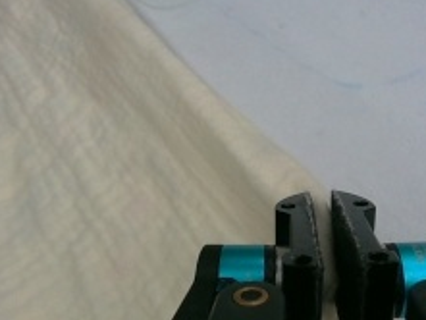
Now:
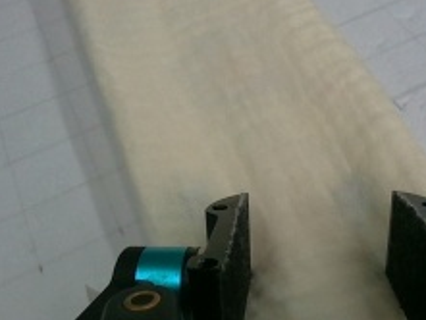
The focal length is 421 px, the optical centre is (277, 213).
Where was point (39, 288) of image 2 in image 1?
out of view
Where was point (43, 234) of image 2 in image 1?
out of view
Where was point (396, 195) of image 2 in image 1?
on the gripper
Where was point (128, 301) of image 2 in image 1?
on the gripper
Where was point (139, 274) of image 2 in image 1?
on the gripper
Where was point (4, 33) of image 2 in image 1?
out of view
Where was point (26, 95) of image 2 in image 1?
out of view
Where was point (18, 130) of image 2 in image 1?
out of view
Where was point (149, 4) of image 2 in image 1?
out of view
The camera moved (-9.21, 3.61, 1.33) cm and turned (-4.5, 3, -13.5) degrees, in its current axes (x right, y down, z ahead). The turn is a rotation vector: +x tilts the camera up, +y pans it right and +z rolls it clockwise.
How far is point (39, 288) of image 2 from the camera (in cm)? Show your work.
In image 1: out of view, so can't triangulate
Depth by eye ≈ 11.1 cm
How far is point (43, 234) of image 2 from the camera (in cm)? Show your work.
In image 1: out of view, so can't triangulate
Depth by eye ≈ 11.9 cm
